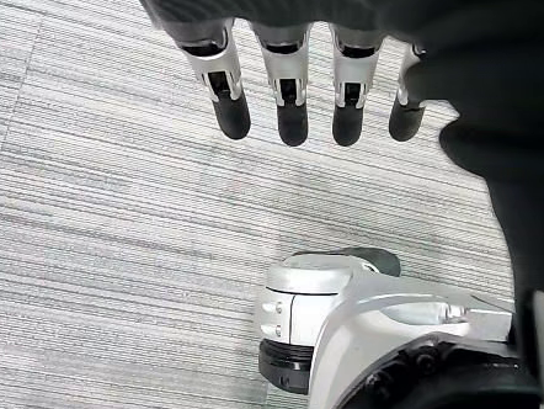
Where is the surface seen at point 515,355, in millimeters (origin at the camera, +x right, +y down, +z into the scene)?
(73, 45, 102)

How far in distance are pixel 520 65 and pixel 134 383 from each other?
672 mm

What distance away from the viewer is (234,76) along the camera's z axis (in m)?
0.15

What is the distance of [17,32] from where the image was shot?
2.131 ft

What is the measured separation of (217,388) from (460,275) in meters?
0.45

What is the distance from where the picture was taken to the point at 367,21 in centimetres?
8.5

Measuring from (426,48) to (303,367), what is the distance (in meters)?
0.27

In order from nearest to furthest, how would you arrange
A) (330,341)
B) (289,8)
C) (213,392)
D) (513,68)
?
1. (513,68)
2. (289,8)
3. (330,341)
4. (213,392)

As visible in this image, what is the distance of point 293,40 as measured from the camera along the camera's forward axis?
0.12 metres

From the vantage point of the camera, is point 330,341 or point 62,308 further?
point 62,308

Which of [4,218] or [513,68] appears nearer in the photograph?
[513,68]

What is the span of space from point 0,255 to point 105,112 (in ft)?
0.86

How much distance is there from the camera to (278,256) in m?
0.62

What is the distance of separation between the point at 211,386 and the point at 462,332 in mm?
514

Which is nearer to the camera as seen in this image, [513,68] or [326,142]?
[513,68]

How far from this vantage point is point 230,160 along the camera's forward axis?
0.63 metres

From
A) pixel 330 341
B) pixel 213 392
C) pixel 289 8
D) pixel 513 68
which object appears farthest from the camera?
pixel 213 392

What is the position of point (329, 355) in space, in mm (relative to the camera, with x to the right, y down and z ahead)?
(35, 91, 223)

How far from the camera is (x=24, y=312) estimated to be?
0.62 meters

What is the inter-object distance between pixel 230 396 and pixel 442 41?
0.64 m

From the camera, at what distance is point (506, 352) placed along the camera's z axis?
108 millimetres

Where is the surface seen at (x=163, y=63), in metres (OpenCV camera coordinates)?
(-0.175, -0.232, 0.644)

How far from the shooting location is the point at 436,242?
619 mm
